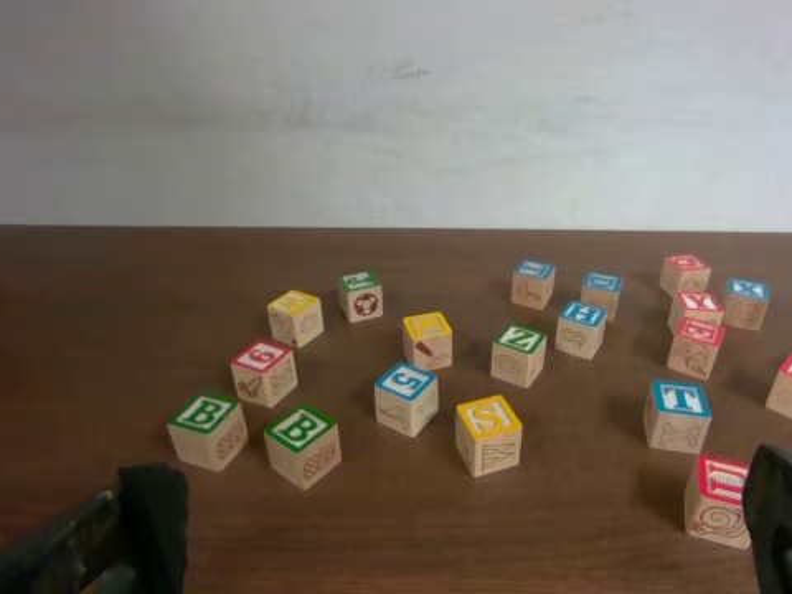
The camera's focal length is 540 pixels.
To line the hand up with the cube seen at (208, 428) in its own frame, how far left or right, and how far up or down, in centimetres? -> Left: 13.4 cm, down: 12.3 cm
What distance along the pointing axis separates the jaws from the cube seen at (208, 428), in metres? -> 0.163 m
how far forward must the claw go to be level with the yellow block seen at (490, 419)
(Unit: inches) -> 6.8 in
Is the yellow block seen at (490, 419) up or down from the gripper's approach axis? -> Down
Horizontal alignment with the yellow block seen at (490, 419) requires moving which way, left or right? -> Right
